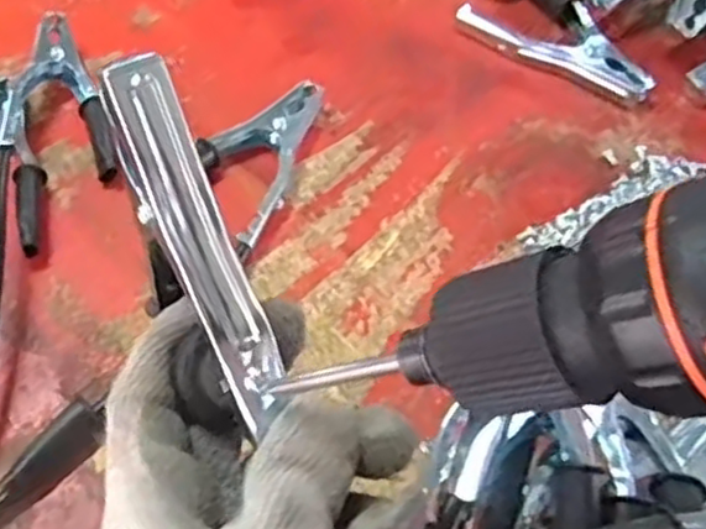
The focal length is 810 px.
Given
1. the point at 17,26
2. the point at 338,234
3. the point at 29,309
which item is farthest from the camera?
the point at 17,26

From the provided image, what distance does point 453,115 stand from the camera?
0.586 m

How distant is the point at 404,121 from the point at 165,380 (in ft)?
1.248

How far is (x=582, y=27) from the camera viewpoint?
628 millimetres

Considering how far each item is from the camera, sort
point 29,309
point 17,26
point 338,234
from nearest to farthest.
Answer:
point 29,309 → point 338,234 → point 17,26

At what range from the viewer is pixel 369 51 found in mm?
616

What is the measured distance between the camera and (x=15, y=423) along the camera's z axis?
0.434 meters

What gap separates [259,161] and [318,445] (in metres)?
0.354

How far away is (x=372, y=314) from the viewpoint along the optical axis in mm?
493

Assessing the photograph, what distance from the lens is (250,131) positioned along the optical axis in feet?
1.779

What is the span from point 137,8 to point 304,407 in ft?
1.599

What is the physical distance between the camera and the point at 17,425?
43.3 cm

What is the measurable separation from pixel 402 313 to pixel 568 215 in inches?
4.96

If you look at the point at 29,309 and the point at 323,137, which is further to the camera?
the point at 323,137

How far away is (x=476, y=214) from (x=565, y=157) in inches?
3.19

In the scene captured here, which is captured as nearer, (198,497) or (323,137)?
(198,497)

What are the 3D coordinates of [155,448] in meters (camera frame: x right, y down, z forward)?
(-0.057, 0.052, 0.224)

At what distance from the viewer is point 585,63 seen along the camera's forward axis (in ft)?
1.978

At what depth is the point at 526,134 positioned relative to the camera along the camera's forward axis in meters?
0.585

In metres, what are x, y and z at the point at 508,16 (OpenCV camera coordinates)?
(0.115, -0.192, 0.654)

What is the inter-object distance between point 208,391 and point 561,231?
342mm

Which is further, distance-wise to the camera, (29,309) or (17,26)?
(17,26)

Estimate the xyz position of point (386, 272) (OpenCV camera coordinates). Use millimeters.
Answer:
(17, 5, 510)
